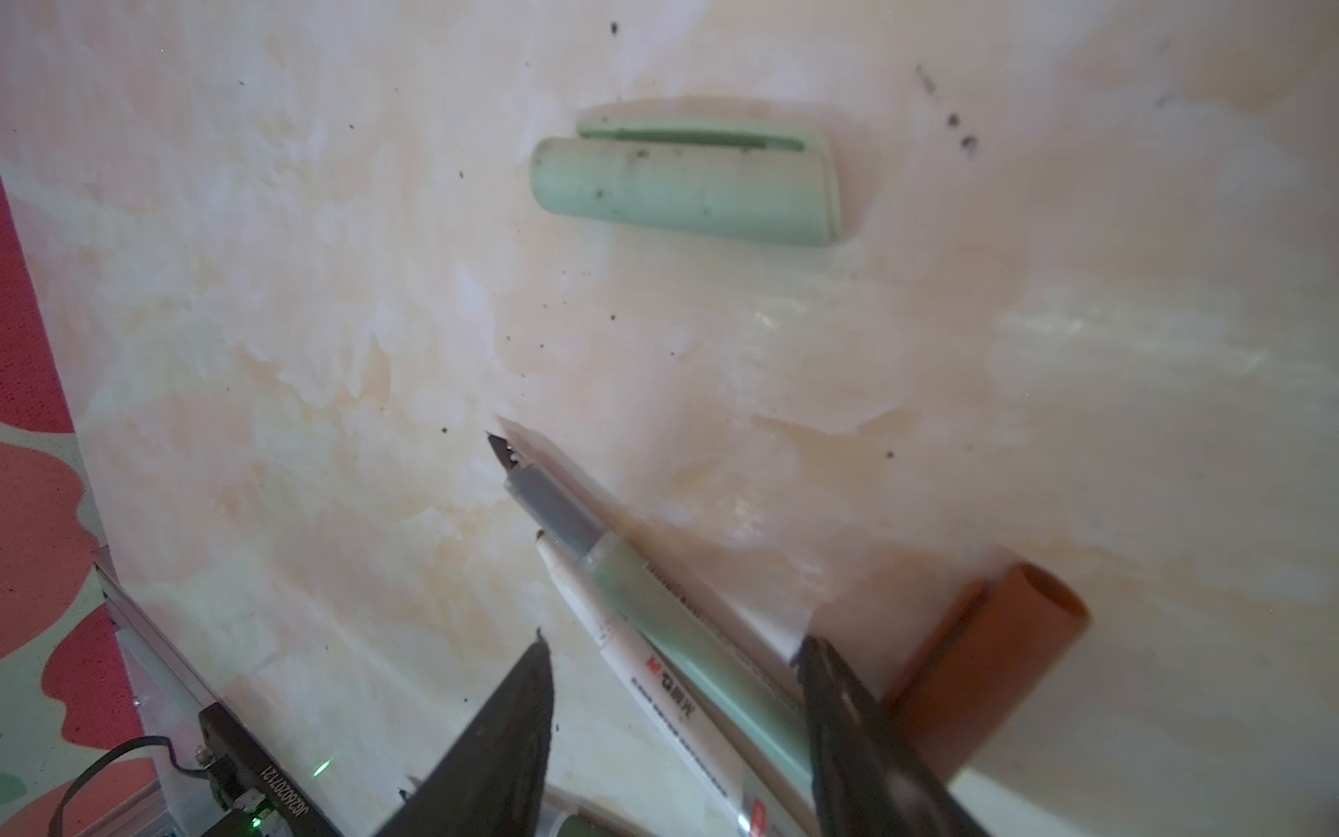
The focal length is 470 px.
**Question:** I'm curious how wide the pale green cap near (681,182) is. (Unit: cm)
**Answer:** About 1.9 cm, judging by the image.

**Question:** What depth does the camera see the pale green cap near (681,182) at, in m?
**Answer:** Looks like 0.077 m.

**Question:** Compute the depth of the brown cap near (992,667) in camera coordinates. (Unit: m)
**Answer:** Around 0.075 m.

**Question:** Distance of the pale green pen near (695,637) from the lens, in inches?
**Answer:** That's 4.0 in.

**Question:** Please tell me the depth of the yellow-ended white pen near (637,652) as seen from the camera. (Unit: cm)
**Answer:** About 11.3 cm from the camera.

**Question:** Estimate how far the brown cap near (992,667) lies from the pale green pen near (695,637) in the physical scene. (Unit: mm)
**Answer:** Just about 54 mm.

